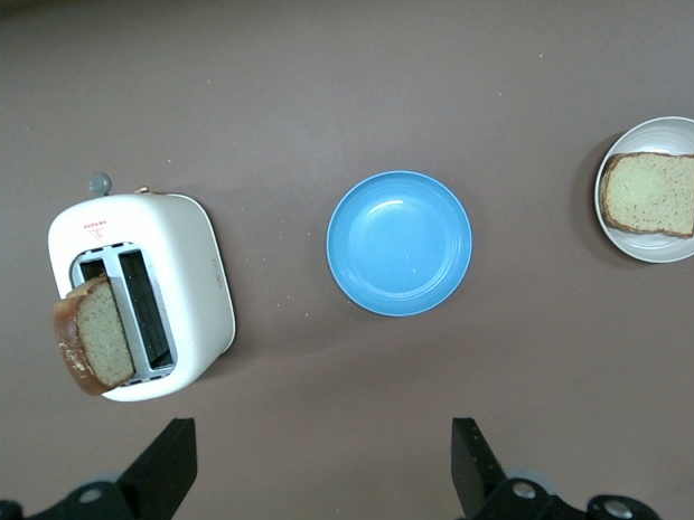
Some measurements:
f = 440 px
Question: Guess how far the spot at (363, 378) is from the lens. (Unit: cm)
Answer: 63.7 centimeters

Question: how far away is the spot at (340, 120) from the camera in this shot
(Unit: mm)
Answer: 597 millimeters

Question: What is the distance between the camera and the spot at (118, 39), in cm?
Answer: 58.3 centimeters

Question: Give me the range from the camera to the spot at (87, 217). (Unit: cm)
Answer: 44.7 centimeters

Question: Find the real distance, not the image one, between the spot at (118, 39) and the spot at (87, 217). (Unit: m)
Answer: 0.289 meters

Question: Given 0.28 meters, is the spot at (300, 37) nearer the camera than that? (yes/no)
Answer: No

